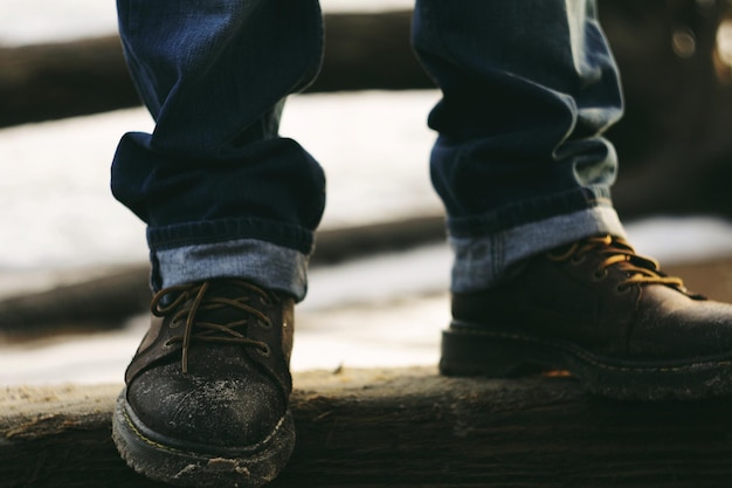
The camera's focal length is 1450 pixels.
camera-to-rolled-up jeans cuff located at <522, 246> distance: 4.4 ft
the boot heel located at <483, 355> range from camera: 4.5 ft
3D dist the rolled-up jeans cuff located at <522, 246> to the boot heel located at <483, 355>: 0.4 ft
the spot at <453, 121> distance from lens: 4.5 ft
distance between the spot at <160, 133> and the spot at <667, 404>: 1.6 ft
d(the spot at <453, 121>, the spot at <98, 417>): 1.4 ft
